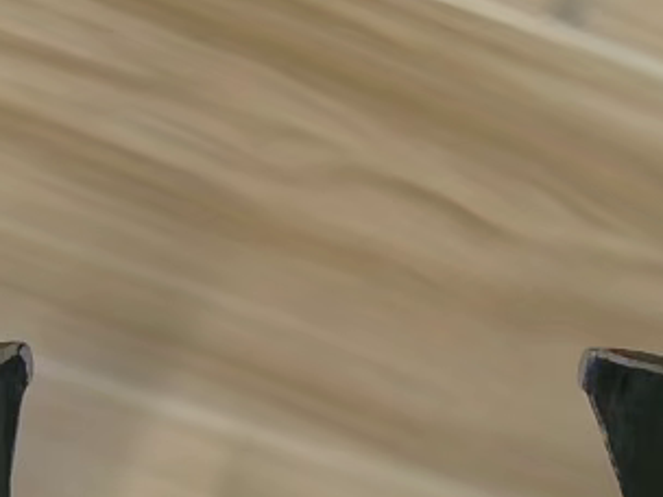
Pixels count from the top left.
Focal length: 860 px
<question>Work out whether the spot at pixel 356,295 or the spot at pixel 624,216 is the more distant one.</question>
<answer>spot at pixel 624,216</answer>
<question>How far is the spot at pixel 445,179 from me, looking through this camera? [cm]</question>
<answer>21.6</answer>
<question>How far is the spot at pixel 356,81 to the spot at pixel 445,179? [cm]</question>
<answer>3.4</answer>
